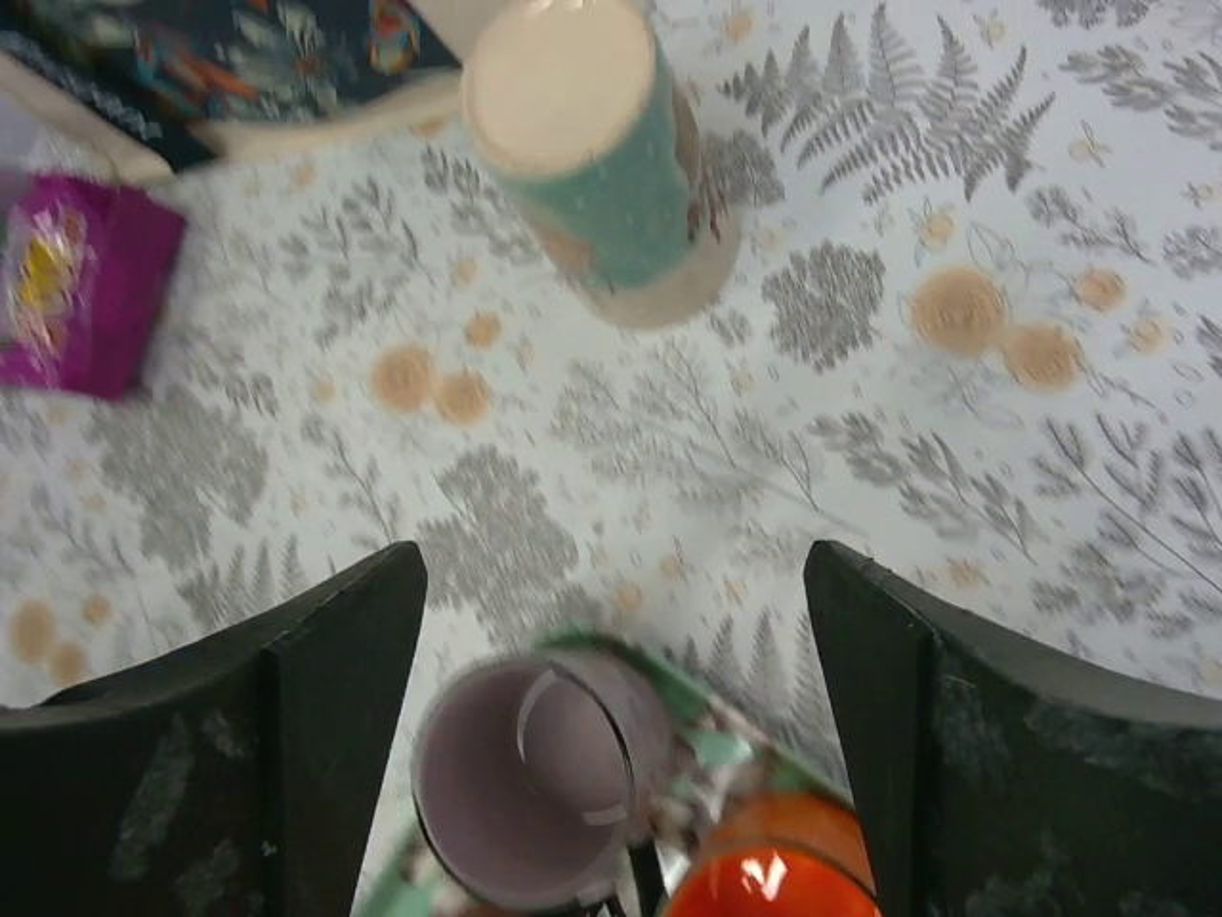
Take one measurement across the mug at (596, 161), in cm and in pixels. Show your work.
Physical size: about 7.6 cm
Opposite edges: (513, 203), (693, 113)
Size in pixels = sqrt((693 - 513)^2 + (203 - 113)^2) = 201 px
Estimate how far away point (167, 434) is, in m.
0.46
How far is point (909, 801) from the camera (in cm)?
9.6
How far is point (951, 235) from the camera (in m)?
0.34
